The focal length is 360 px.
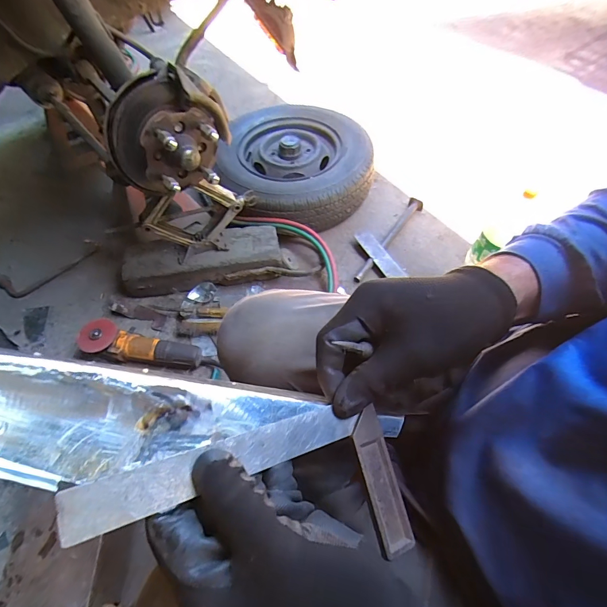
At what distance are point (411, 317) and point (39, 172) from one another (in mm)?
1495

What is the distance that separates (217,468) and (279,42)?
37.29 inches

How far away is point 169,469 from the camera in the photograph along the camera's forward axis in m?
0.20

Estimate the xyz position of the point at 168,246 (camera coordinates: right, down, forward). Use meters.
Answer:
(-0.364, -0.152, 0.958)

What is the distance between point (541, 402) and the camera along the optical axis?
26.0 centimetres

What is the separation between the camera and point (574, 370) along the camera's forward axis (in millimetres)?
257

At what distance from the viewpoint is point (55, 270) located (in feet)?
3.48

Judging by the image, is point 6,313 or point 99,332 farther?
point 6,313

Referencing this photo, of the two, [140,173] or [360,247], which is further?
[360,247]

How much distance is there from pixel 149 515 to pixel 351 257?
0.97 m

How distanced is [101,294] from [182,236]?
313mm

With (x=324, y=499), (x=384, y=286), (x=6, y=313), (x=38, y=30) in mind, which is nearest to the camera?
(x=384, y=286)

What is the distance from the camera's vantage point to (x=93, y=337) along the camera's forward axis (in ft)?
2.72

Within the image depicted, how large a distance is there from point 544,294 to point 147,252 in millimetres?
927

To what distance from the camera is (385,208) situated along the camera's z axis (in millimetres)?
1243

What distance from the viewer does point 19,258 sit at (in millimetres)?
1089

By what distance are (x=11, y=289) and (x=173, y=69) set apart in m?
0.85

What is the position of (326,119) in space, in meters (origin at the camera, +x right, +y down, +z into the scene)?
(0.077, -0.627, 1.239)

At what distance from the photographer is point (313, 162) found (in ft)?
3.74

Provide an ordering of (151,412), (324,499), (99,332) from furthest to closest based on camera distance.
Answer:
1. (99,332)
2. (324,499)
3. (151,412)

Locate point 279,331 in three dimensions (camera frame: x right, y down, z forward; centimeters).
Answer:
(-2.4, 2.8, 35.5)

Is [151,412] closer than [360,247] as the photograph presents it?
Yes

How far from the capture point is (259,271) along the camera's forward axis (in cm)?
98.7
